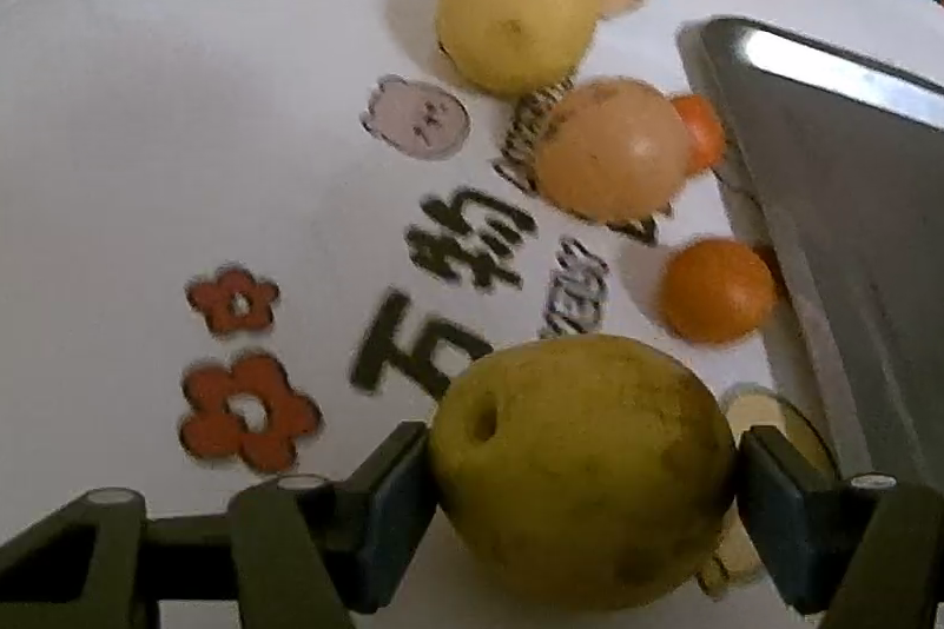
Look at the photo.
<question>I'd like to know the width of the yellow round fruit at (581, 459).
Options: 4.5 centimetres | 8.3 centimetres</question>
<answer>4.5 centimetres</answer>
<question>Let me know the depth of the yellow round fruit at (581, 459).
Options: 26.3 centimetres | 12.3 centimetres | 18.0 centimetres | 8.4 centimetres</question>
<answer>12.3 centimetres</answer>
